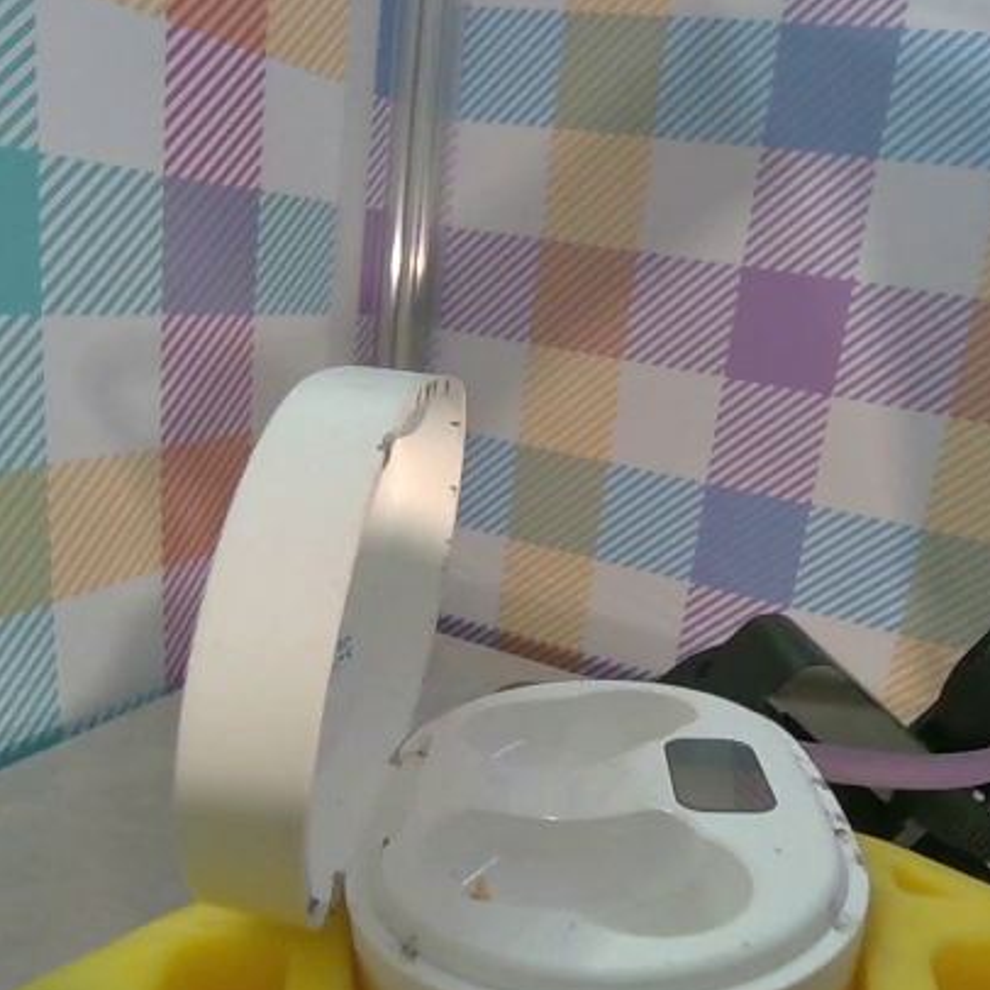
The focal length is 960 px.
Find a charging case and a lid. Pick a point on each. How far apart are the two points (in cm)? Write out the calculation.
Charging case: pixel (603, 888), depth ≈ 6.5 cm
Lid: pixel (310, 652), depth ≈ 5.2 cm
Offset in the image plane ≈ 2.4 cm
Depth offset = 6.5 − 5.2 = 1.3 cm
Total distance = √(offset in the image plane² + depth offset²) = √(2.4² + 1.3²) = 2.7 cm
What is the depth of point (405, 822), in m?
0.072
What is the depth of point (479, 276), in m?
0.835
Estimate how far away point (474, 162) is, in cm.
81.4
